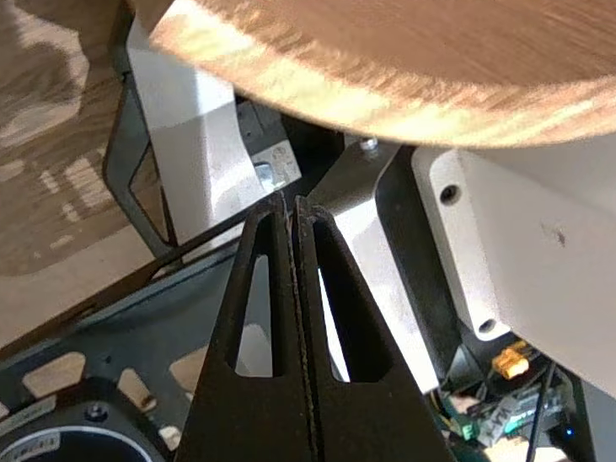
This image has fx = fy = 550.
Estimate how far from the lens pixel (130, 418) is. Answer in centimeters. 28.6 cm
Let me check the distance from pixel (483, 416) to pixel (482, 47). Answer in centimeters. 26.1 cm
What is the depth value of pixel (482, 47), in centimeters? 19.0 cm
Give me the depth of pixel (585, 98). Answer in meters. 0.173 m
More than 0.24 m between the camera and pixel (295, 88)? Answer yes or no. no
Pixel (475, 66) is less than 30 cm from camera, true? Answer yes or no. yes
